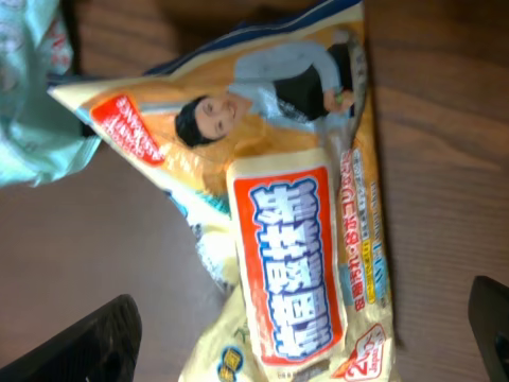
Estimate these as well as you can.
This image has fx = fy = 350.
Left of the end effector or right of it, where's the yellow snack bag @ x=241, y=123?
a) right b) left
b

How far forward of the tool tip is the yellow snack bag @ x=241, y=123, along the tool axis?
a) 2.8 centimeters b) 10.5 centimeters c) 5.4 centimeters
c

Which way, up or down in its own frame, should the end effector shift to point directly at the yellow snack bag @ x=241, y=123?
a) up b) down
a

